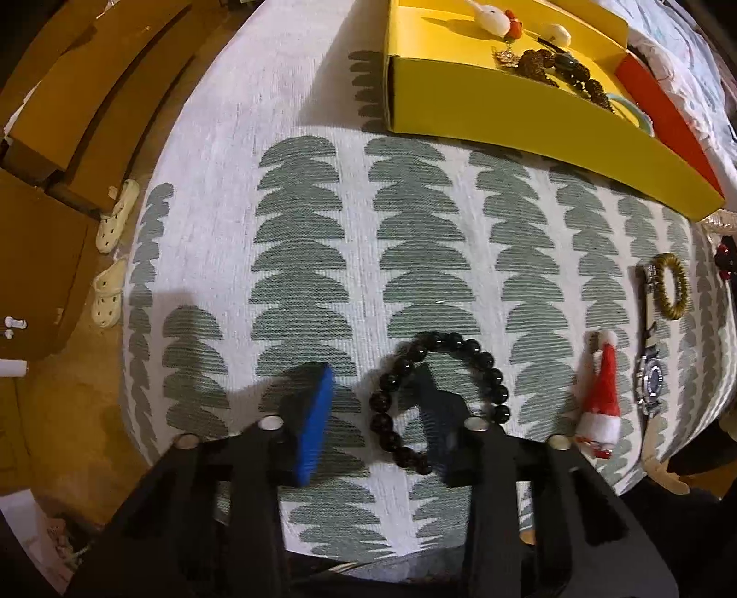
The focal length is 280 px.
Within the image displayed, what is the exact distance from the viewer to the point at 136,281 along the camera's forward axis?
0.146 metres

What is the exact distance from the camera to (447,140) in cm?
14.9

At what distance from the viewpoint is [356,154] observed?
0.142 metres

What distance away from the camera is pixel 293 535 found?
10.7 cm

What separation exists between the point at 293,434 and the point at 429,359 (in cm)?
7.4

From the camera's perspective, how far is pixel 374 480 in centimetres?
11.1

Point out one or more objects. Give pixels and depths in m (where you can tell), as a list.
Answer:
- yellow box (506, 120): 0.119 m
- Santa-hat clip (601, 395): 0.111 m
- gold coil hair tie (672, 285)
- black bead bracelet (488, 368)
- leaf-patterned cloth (313, 220): 0.137 m
- wristwatch (650, 382)

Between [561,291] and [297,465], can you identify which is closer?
[297,465]

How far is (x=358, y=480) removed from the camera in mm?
111

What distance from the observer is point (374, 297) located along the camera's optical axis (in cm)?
13.1

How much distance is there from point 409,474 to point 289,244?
0.124m

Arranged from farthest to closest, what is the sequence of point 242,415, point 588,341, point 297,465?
point 588,341 → point 242,415 → point 297,465

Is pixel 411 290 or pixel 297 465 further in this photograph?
pixel 411 290

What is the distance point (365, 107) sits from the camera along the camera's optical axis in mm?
148

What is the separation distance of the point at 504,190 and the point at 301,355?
144mm

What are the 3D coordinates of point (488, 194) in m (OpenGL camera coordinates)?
(0.068, 0.060, -0.145)

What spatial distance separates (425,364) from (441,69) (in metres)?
0.138

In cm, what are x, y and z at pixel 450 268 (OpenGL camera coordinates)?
(4.0, 1.5, -13.7)
